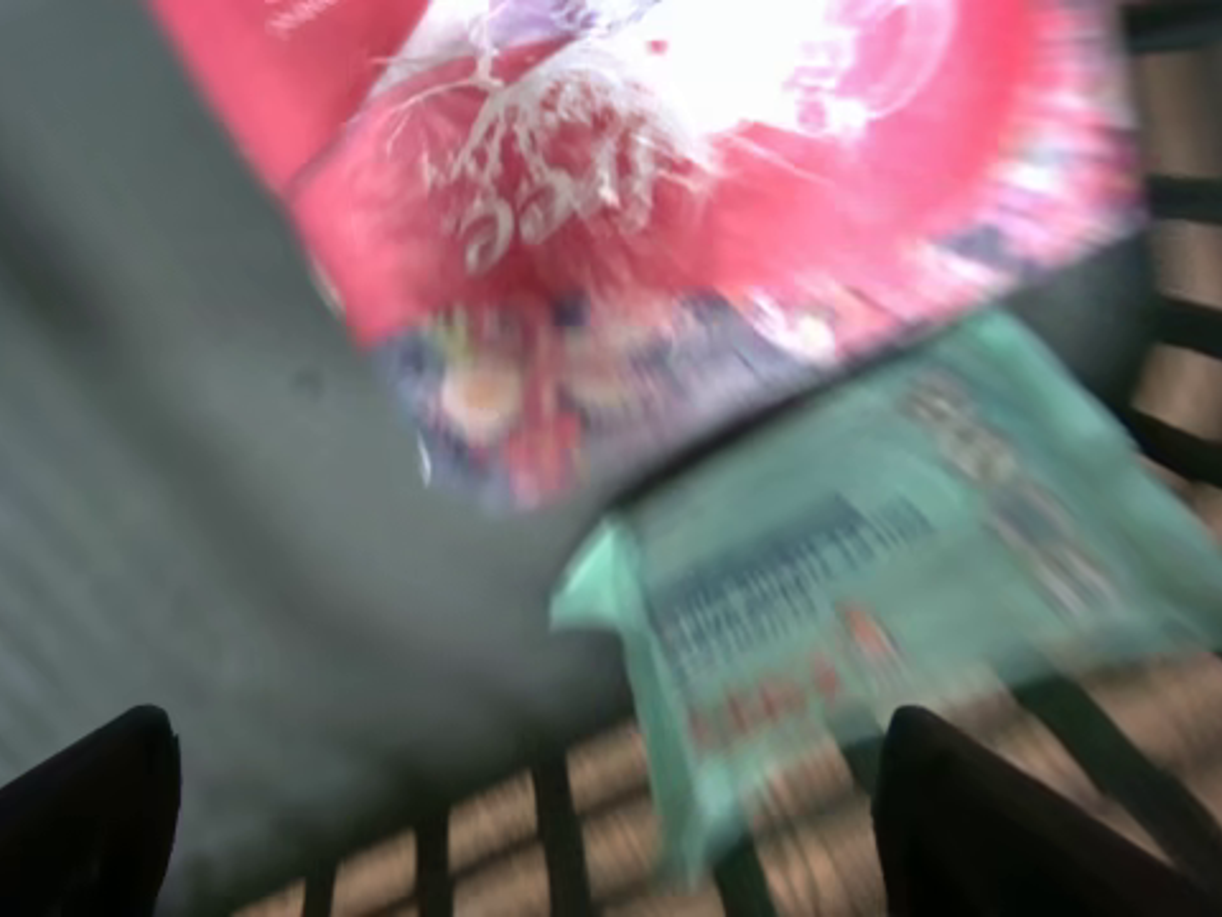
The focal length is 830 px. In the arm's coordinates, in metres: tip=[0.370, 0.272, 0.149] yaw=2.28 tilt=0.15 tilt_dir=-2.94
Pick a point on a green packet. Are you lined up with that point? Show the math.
Green packet: at (935, 536)
Spot straight below the gripper: (475, 442)
Offset right in the picture ≈ 0.096 m
Offset up in the picture ≈ -0.007 m
Picture right, in the arm's axes = (cos(yaw), sin(yaw)) = (cos(2.28), sin(2.28)) = (-0.651, 0.759)
Picture up, in the arm's axes = (-sin(yaw), cos(yaw)) = (-0.759, -0.651)
Move = offset right × picture right + offset up × picture up = 0.096 × (-0.651, 0.759) + (-0.007) × (-0.759, -0.651) = (-0.057, 0.077) m
Target = tip + move = (0.370, 0.272) + (-0.057, 0.077) = (0.313, 0.349) m
Distance to move = √((-0.057)² + 0.077²) = 0.096 m
Lined up (within 0.02 m)? 0.096 ≥ 0.02, so no
